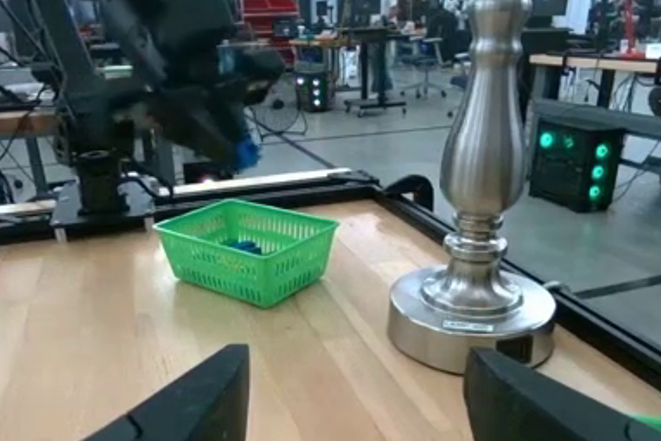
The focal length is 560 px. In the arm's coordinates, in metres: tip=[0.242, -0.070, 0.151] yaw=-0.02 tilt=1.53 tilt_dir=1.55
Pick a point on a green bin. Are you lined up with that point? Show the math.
Green bin: pixel (262, 279)
Spot straight below the gripper: below the picture
Error right in the picture ≈ -0.059 m
Error up in the picture ≈ 0.351 m
Picture right, in the arm's axes = (cos(yaw), sin(yaw)) = (cos(-0.02), sin(-0.02)) = (1.000, -0.020)
Picture up, in the arm's axes = (-sin(yaw), cos(yaw)) = (0.020, 1.000)
Move = error right × picture right + error up × picture up = -0.059 × (1.000, -0.020) + 0.351 × (0.020, 1.000) = (-0.052, 0.352) m
Target = tip + move = (0.242, -0.070) + (-0.052, 0.352) = (0.190, 0.282) m
Distance to move = √((-0.052)² + 0.352²) = 0.356 m
Lined up (within 0.02 m)? 0.356 ≥ 0.02, so no
